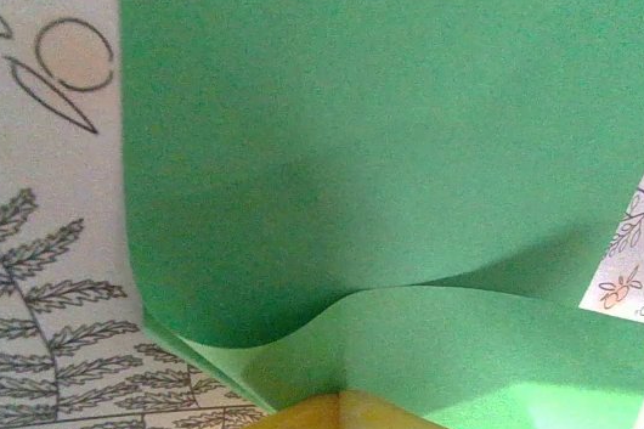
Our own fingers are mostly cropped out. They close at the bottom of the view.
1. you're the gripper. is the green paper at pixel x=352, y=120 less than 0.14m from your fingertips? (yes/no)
yes
